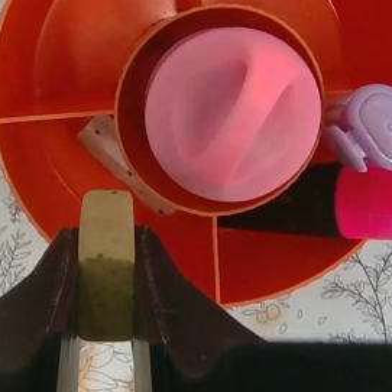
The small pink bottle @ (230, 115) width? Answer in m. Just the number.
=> 0.041
